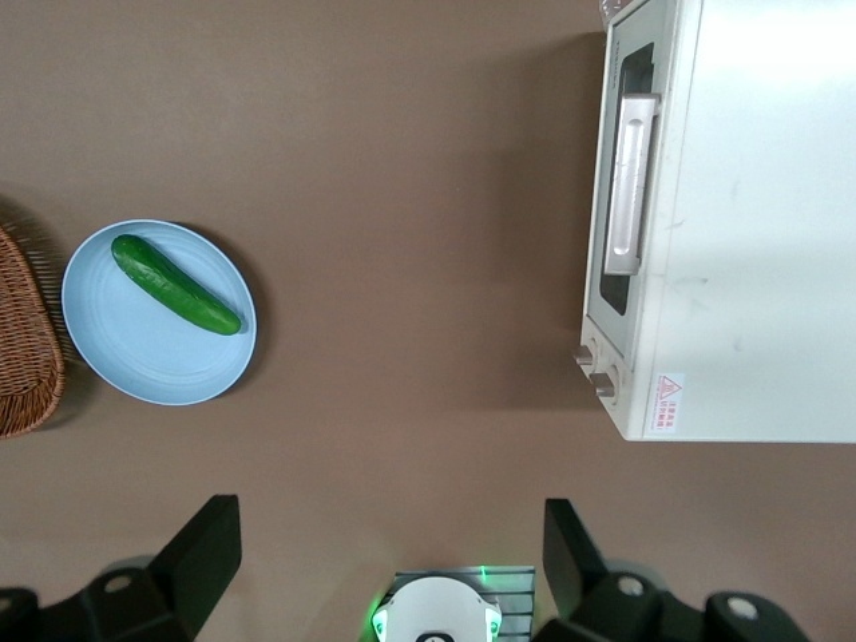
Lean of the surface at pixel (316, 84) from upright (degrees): 90
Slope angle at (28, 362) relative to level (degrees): 4
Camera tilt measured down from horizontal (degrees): 72
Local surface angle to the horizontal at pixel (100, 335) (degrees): 18
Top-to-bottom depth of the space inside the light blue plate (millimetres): 15
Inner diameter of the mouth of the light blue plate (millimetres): 213
